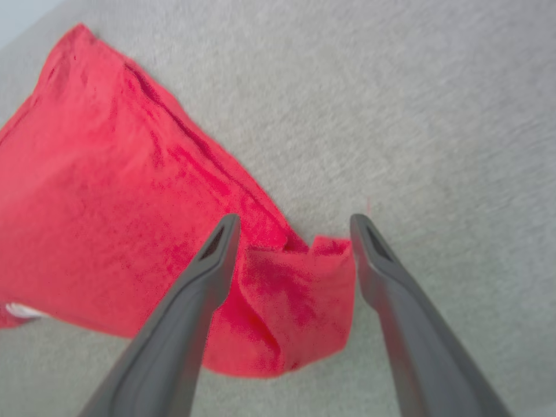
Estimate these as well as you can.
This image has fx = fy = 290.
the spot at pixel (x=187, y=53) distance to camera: 8.5 inches.
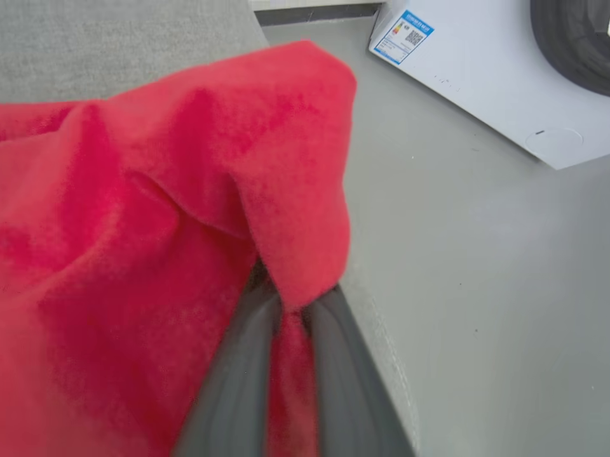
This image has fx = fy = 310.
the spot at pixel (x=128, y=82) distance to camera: 5.9 inches.
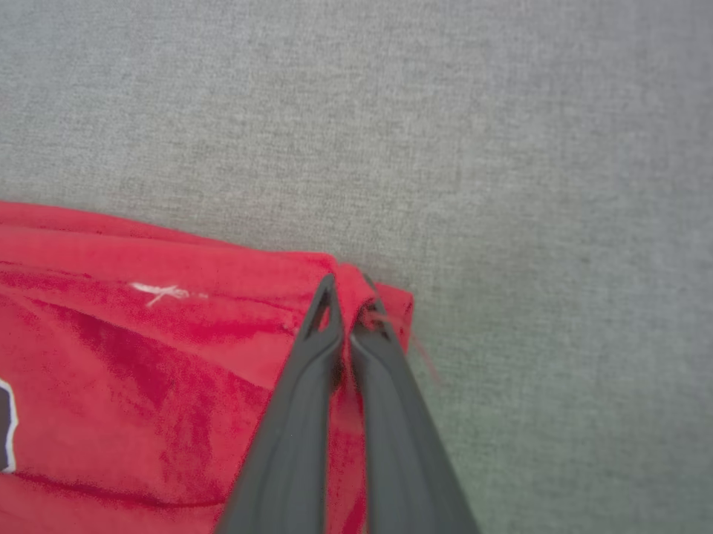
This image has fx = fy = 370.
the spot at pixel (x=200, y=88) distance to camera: 6.2 inches.
